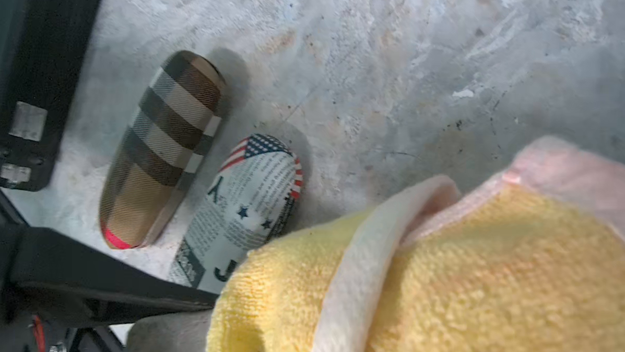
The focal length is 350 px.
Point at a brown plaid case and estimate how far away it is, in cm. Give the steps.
Location: (164, 148)
Edges: (123, 136), (196, 171)
Apparent size = sqrt((196 - 123)^2 + (171 - 136)^2) = 81 px
True size: about 6.0 cm
Distance from the camera = focal length * true size / apparent size = 350 * 6.0 / 81 = 25.9 cm
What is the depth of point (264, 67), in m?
0.273
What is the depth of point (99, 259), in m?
0.136
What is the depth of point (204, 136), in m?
0.271
